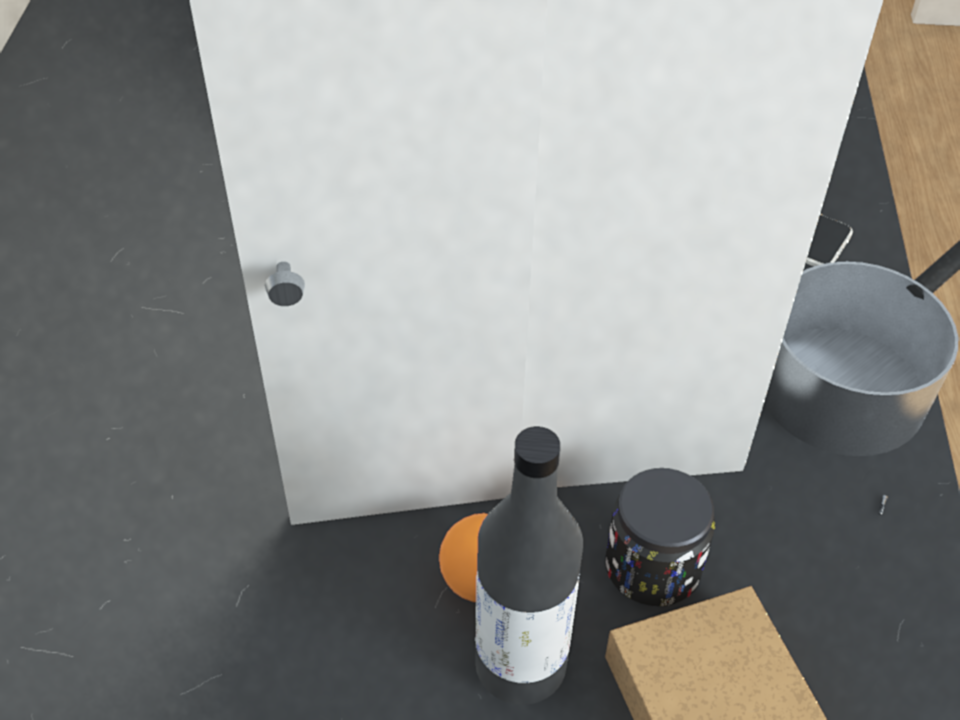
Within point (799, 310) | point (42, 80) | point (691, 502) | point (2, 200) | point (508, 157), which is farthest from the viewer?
point (42, 80)

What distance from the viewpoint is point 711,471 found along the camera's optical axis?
1138 mm

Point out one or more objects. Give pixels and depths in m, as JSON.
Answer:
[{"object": "pot", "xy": [863, 351], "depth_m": 1.238}, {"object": "jar", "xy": [660, 536], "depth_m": 0.979}]

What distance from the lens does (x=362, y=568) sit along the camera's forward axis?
1.069 meters

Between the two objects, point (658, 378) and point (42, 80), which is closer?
point (658, 378)

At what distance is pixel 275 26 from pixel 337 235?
17.1 centimetres

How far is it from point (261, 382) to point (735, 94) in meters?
0.593

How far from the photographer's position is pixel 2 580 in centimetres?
105.7

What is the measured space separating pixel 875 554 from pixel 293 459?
1.715ft

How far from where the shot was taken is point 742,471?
3.748 ft

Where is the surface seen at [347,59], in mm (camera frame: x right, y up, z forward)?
(-80, 182, 734)

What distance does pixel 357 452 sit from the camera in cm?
102.9

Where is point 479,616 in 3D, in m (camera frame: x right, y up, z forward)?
(0.000, -0.196, 0.927)

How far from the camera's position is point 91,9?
64.35 inches

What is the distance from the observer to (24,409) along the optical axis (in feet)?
3.878

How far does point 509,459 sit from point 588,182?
0.312m

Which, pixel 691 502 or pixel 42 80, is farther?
pixel 42 80

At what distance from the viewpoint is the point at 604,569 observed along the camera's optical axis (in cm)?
107.1
